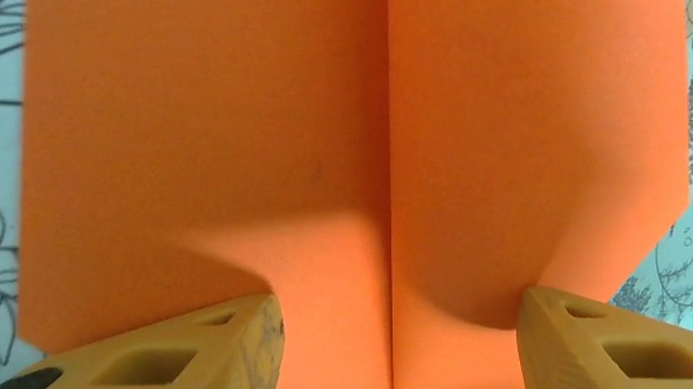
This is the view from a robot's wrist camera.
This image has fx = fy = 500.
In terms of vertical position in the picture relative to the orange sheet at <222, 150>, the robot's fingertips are further down.
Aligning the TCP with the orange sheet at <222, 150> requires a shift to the left.
